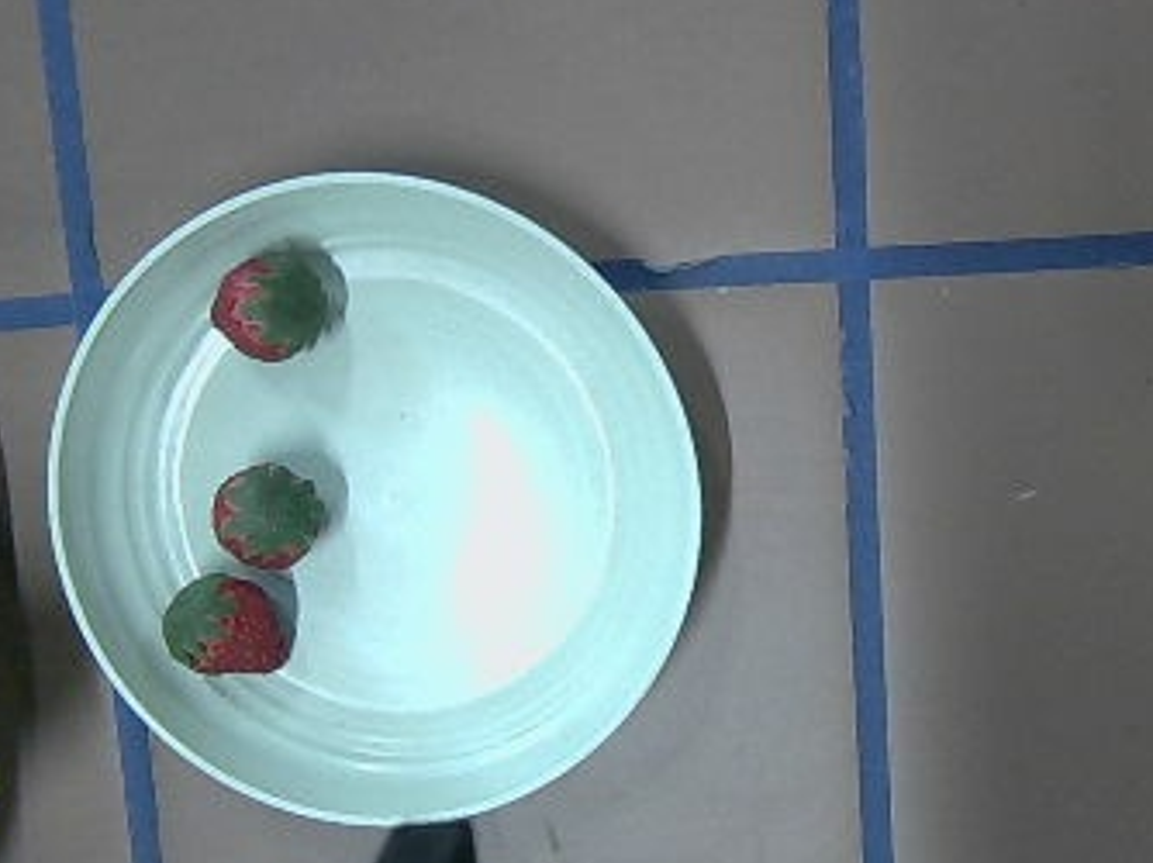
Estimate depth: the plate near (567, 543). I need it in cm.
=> roughly 49.9 centimeters
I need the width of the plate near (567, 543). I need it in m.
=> roughly 0.198 meters
